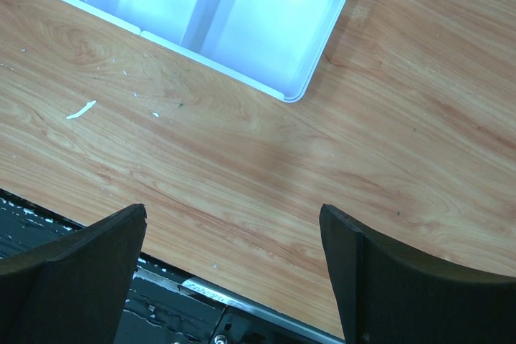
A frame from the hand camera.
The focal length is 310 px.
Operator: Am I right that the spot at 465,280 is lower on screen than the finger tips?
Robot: yes
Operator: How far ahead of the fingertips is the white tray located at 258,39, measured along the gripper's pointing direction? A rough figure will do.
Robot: about 0.18 m
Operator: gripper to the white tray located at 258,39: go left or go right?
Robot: right
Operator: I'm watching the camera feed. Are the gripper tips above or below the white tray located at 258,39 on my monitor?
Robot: below
